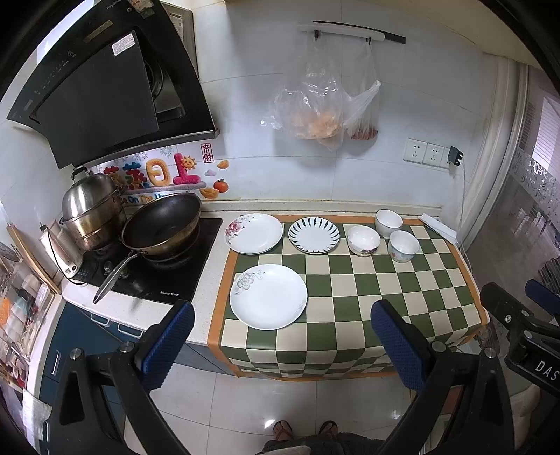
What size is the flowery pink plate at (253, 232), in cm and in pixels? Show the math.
Physical size: about 20.8 cm
Edges: (224, 233), (282, 233)
Apparent size = 282 - 224 = 58 px
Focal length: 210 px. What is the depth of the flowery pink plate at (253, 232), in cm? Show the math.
Distance from the camera = focal length * physical size / apparent size = 210 * 20.8 / 58 = 75.3 cm
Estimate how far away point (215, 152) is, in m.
0.710
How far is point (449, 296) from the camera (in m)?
0.522
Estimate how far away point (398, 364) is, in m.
0.076
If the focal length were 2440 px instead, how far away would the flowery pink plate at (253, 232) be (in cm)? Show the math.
Distance from the camera = focal length * physical size / apparent size = 2440 * 20.8 / 58 = 875.0 cm
